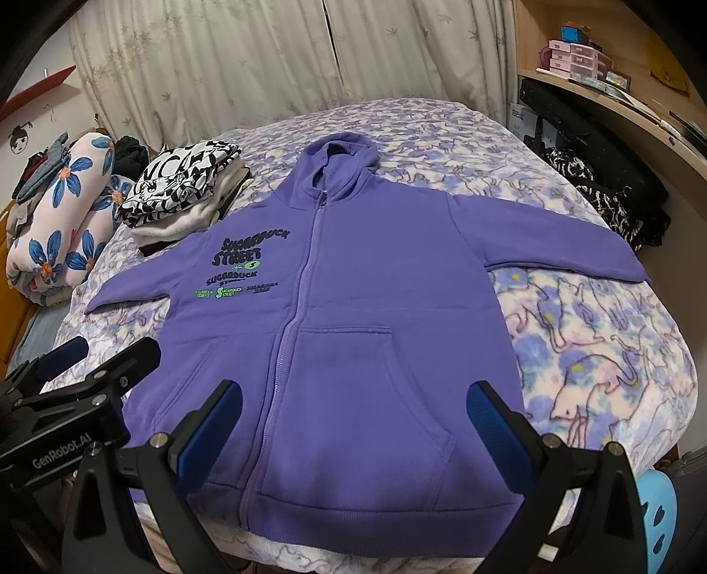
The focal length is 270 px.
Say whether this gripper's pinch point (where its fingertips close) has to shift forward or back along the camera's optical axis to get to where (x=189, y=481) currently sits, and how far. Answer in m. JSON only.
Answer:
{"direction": "back", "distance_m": 0.072}

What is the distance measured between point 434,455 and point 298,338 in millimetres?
193

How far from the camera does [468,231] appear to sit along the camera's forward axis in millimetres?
380

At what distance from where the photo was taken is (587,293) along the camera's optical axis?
28.3cm

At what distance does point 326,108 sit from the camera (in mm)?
1146

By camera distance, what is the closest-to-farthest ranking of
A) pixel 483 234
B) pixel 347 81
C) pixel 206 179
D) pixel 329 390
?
1. pixel 329 390
2. pixel 483 234
3. pixel 206 179
4. pixel 347 81

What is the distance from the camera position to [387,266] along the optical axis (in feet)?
1.22

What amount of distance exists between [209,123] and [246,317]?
4.843 ft

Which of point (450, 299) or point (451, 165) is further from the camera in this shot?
point (451, 165)

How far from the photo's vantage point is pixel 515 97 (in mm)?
893

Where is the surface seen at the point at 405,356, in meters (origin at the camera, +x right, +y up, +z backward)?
(0.053, -0.055, -0.273)

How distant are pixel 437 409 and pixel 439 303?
0.430 feet

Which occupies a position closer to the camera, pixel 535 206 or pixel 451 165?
pixel 535 206

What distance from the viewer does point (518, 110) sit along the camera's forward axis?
0.89 m

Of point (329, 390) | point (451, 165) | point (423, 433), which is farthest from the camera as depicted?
point (451, 165)

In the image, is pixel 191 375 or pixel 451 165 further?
pixel 451 165

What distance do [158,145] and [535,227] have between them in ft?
5.85

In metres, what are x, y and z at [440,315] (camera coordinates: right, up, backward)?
(0.099, -0.013, -0.300)

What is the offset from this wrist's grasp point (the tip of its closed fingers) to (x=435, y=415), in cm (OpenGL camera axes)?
(7.2, -6.5, -9.5)

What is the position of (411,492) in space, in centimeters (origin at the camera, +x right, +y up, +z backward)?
(4.6, -15.3, -17.8)

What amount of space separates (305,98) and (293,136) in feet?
1.75

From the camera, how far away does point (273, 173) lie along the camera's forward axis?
64.8 cm

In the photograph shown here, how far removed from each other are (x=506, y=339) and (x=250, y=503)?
30.5 centimetres

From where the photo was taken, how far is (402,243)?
1.281 ft

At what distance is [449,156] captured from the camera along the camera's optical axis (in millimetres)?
585

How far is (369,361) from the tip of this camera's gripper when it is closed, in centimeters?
14.9

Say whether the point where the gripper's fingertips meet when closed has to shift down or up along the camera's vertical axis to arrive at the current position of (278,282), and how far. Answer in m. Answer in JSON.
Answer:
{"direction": "up", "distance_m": 0.068}
